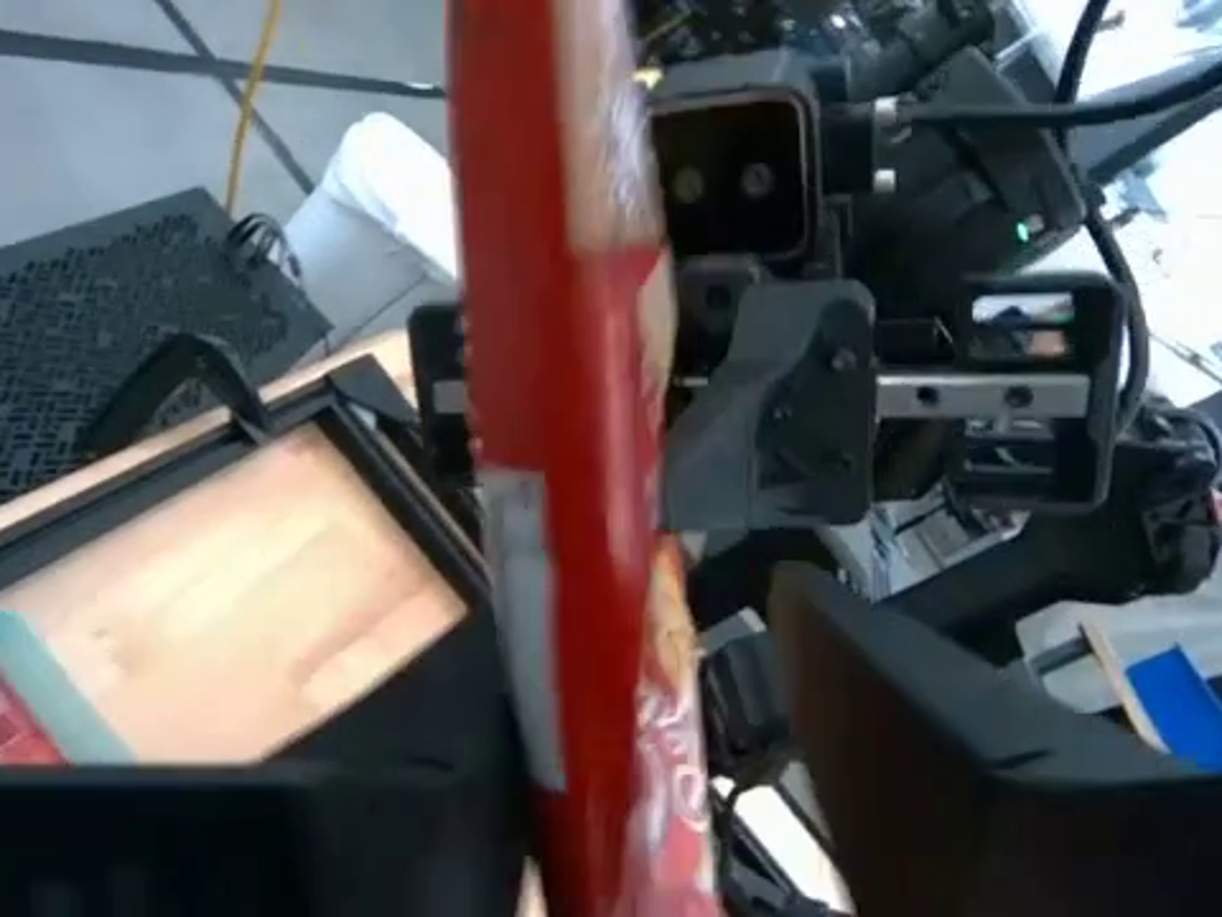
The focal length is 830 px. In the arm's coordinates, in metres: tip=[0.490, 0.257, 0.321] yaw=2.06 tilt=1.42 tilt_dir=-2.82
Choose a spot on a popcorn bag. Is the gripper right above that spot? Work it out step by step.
Popcorn bag: at (566, 255)
Where the gripper would land: below the picture
Error right in the picture ≈ -0.050 m
Error up in the picture ≈ -0.026 m, ignoring height (the point only appears above the landing spot because of the viewpoint)
Picture right, in the arm's axes = (cos(yaw), sin(yaw)) = (cos(2.06), sin(2.06)) = (-0.470, 0.883)
Picture up, in the arm's axes = (-sin(yaw), cos(yaw)) = (-0.883, -0.470)
Move = error right · picture right + error up · picture up = -0.050 · (-0.470, 0.883) + (-0.026) · (-0.883, -0.470) = (0.046, -0.032) m
Goal = tip + move = (0.490, 0.257) + (0.046, -0.032) = (0.536, 0.225) m
Distance to move = √(0.046² + (-0.032)²) = 0.056 m
Lined up (within 0.02 m)? 0.056 ≥ 0.02, so no
